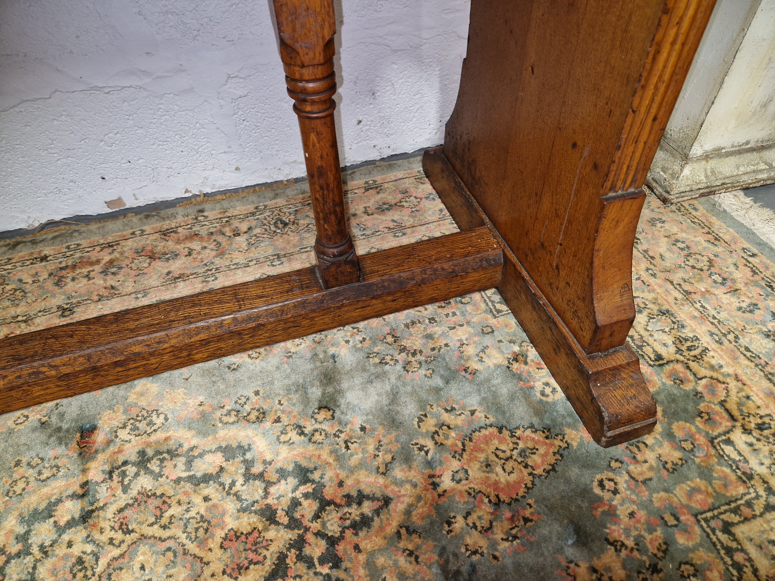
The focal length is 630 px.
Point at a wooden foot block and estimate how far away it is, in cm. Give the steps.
Pixel: (553, 340)
Opposite edges: (422, 159), (639, 435)
Size in pixels = sqrt((639 - 422)^2 + (435 - 159)^2) = 351 px
Real size: about 46.0 cm
Distance from the camera = focal length * real size / size in pixels = 630 * 46.0 / 351 = 82.6 cm
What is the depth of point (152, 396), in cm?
88.5
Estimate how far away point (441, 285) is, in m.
0.957
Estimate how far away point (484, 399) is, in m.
0.864
